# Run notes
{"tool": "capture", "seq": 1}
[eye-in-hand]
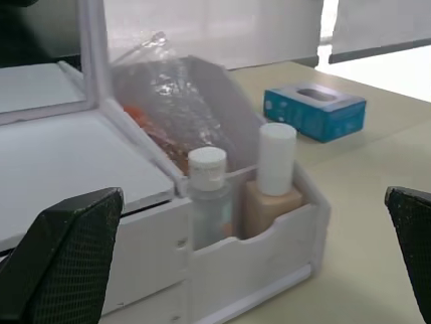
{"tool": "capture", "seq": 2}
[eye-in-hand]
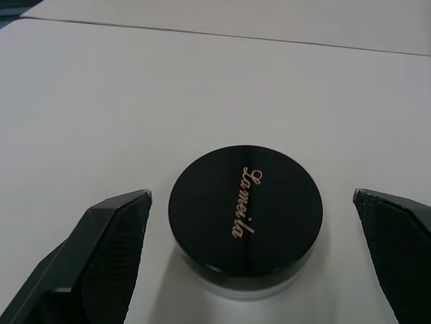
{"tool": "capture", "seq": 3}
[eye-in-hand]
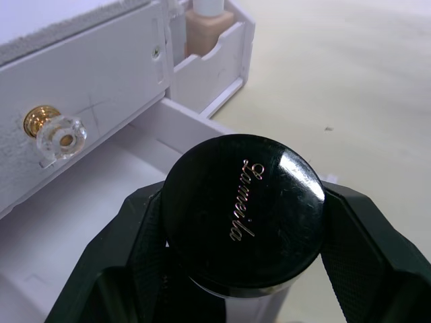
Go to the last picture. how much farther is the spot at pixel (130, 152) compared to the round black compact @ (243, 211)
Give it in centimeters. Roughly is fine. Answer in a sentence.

Depth difference is 11cm.

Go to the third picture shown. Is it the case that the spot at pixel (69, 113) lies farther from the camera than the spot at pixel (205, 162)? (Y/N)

Y

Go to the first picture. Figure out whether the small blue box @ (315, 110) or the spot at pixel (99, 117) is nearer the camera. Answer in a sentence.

It's the spot at pixel (99, 117).

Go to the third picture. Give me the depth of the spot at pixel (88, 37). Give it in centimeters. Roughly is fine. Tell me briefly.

Looks like 11cm.

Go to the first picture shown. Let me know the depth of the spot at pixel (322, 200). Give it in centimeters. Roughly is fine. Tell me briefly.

Close to 28cm.

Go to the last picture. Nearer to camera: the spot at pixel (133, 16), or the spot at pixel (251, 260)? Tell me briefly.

The spot at pixel (251, 260), I think.

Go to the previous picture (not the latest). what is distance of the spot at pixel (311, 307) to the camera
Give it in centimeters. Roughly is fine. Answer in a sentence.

I'd say 10cm.

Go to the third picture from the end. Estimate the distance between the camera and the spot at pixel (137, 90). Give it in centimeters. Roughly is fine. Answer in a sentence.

The depth is 35cm.

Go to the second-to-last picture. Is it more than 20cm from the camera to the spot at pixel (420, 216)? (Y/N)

N

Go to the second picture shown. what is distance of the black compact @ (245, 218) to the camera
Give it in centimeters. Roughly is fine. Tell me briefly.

Around 10cm.

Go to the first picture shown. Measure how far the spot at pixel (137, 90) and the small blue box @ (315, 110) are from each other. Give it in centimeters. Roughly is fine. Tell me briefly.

~27cm

